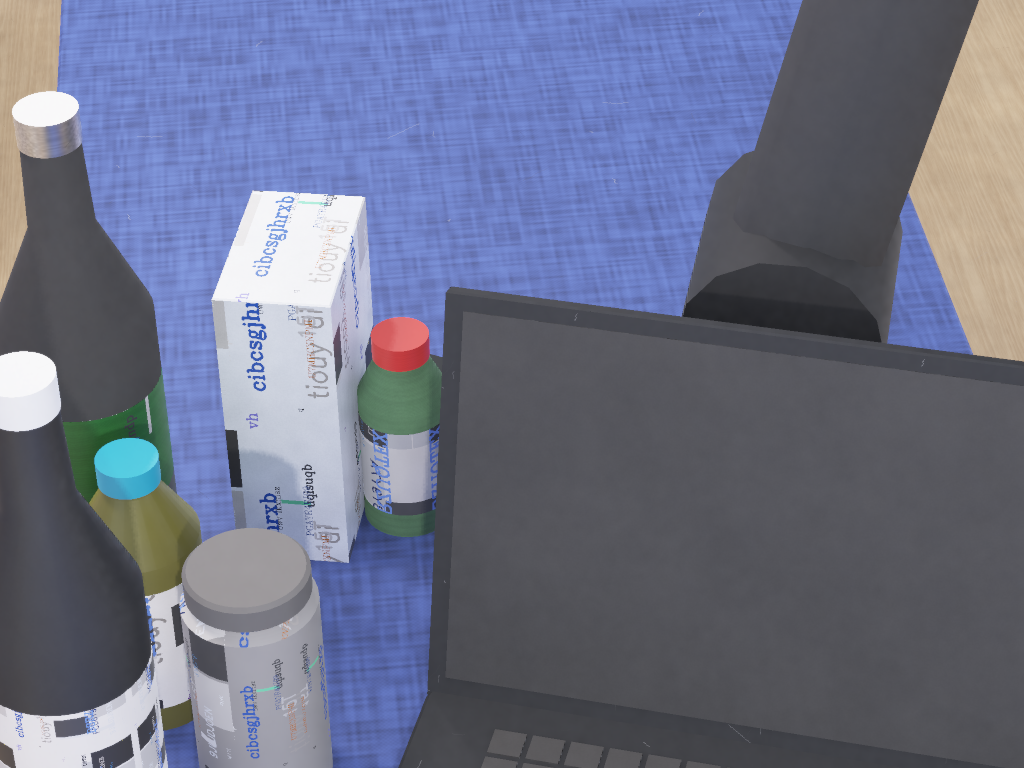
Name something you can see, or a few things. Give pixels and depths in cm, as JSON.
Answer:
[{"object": "box", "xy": [296, 366], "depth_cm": 138.1}]

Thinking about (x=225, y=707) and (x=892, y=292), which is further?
(x=892, y=292)

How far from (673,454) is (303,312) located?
20.4 cm

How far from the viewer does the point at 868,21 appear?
1.231 metres

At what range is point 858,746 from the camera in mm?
1316

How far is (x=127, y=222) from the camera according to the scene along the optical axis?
171.7 centimetres

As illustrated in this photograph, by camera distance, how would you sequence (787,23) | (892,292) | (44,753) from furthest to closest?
(787,23) → (892,292) → (44,753)

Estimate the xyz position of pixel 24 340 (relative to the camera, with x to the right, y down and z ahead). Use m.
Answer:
(-0.229, -0.020, 1.295)

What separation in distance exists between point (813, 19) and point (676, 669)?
316mm

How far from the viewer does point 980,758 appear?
1.302 metres

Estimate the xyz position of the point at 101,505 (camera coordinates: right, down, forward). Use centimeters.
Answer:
(-19.3, 5.7, 129.9)

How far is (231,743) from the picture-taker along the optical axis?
1278mm

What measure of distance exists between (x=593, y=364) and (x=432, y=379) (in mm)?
168

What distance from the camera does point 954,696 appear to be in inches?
50.95

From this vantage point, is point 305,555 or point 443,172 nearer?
point 305,555

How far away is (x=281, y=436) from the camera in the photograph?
1410 millimetres

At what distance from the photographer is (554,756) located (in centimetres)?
132.3

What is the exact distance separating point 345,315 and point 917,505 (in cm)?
31.4
